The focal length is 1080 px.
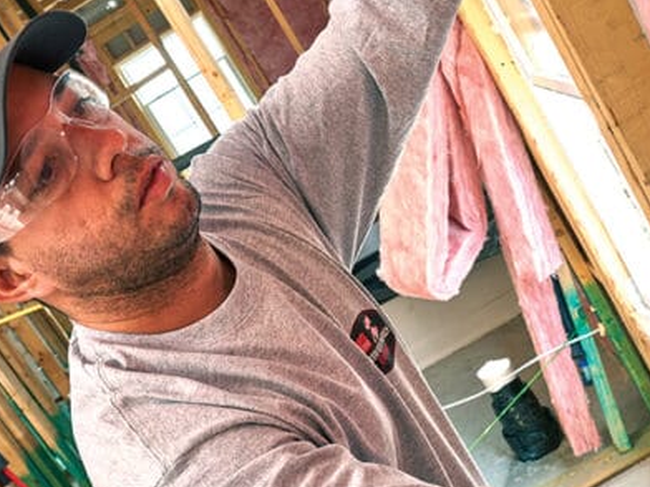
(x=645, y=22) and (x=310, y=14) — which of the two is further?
(x=310, y=14)

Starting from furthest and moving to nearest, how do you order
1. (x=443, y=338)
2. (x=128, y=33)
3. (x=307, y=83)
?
(x=128, y=33) > (x=443, y=338) > (x=307, y=83)

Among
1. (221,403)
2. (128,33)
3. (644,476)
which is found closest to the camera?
(221,403)

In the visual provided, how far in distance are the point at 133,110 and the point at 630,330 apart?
9679mm

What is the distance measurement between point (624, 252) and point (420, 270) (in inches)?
35.9

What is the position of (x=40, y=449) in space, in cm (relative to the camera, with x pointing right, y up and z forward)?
(-127, -93, 495)

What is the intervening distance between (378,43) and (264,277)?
1.36 ft

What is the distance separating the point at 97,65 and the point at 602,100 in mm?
2941

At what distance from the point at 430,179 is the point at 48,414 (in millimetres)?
2785

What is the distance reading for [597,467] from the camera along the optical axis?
4258mm

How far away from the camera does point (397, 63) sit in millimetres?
1760

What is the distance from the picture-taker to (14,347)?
582 cm

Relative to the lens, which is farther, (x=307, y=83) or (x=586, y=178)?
(x=586, y=178)

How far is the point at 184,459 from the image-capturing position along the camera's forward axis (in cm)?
134

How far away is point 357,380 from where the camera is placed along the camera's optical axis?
5.25 feet

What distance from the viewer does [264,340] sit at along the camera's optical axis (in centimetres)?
156

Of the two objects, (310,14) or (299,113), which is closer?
(299,113)

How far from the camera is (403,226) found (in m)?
3.67

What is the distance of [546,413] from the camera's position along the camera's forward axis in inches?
183

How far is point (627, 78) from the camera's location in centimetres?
190

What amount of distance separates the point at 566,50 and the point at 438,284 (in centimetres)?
177

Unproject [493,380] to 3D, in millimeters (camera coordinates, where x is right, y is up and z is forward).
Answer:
(683, -556, 4327)

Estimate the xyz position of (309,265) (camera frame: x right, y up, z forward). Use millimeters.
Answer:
(-25, -38, 1808)
